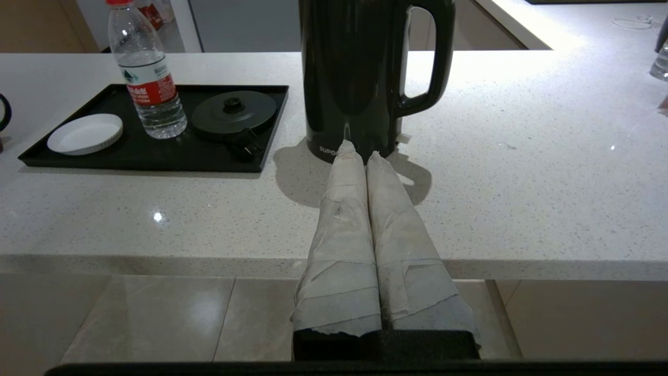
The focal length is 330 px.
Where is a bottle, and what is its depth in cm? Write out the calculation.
Pixel: (135, 45)
Edge pixels: (123, 75), (165, 58)
Apparent size = sqrt((165 - 123)^2 + (75 - 58)^2) = 45 px
Real size ≈ 6.0 cm
Depth = focal length * real size / apparent size = 330 * 6.0 / 45 = 44.0 cm
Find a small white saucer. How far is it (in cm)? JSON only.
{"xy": [91, 132], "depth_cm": 52.8}
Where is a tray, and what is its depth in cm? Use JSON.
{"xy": [184, 153], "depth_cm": 49.3}
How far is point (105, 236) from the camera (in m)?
0.38
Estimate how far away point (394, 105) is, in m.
0.42
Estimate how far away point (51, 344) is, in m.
1.04
